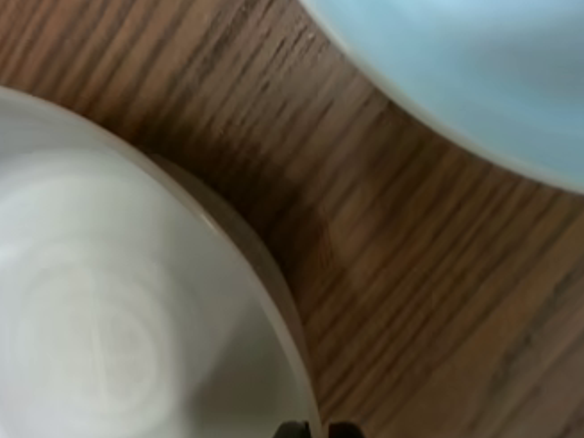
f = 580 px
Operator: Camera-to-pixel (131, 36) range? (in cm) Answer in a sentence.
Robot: Pixel (131, 36) sits 12.4 centimetres from the camera.
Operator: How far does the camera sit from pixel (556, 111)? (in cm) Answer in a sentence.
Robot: The camera is separated from pixel (556, 111) by 11.0 centimetres.
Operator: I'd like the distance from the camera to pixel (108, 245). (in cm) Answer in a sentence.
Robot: Seen from the camera, pixel (108, 245) lies at a depth of 12.5 centimetres.
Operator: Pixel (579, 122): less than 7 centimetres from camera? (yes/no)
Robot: No.
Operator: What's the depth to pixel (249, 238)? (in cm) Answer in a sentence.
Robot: Pixel (249, 238) appears at a camera distance of 12.3 centimetres.
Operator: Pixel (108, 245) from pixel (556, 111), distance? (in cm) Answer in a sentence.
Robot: The segment joining pixel (108, 245) and pixel (556, 111) has a length of 9.5 centimetres.
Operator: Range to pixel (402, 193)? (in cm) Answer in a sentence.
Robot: The estimated depth of pixel (402, 193) from the camera is 12.0 centimetres.
